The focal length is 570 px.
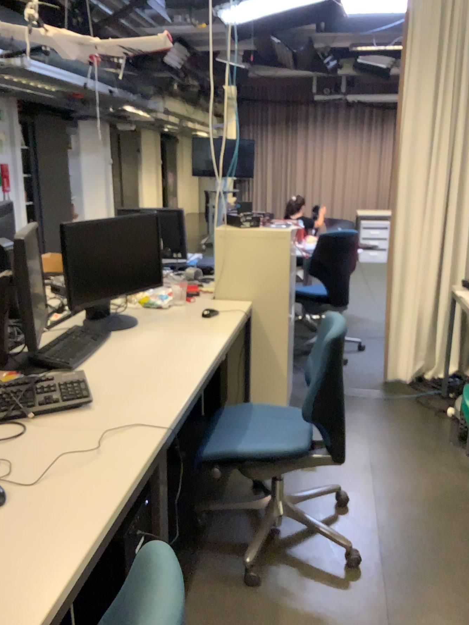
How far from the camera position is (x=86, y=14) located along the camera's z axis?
333cm

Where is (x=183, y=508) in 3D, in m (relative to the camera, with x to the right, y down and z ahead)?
(-0.20, 0.79, 2.28)

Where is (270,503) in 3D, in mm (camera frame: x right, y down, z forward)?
(146, 762, 2262)

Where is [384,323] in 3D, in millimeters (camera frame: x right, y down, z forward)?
(1036, 78, 3905)

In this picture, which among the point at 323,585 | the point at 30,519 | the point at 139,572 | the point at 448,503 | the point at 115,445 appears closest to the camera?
the point at 139,572

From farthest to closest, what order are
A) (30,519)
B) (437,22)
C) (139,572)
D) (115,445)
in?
(437,22) → (115,445) → (30,519) → (139,572)

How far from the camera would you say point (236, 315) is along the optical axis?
2727 millimetres

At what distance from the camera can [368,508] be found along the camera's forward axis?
2461mm

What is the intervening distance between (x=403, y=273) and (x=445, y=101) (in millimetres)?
1079

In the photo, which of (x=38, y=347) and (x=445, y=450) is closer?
(x=38, y=347)

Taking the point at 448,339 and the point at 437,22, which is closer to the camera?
the point at 437,22

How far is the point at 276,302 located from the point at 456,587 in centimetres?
159

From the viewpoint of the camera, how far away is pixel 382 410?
11.4ft

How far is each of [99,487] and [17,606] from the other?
0.37m

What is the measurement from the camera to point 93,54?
305cm

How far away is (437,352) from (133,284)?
7.13 feet

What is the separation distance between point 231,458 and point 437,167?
243 cm

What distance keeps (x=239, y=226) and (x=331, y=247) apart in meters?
1.21

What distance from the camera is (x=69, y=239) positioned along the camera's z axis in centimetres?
233

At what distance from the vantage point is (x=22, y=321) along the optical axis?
1.86 meters

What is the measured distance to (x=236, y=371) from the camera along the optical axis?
10.3 feet

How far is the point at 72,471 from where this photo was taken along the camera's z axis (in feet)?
4.47

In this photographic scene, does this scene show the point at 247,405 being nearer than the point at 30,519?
No
